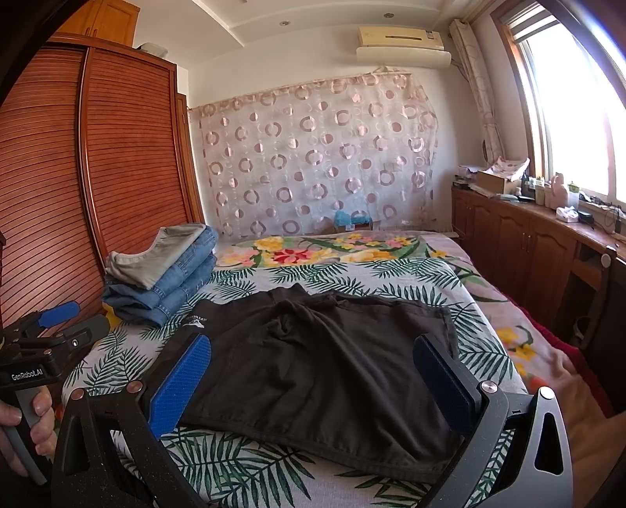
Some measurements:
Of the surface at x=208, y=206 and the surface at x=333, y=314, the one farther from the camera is the surface at x=208, y=206.
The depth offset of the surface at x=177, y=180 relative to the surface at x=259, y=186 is -91.9 cm.
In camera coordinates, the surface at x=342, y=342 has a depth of 22.0 cm.
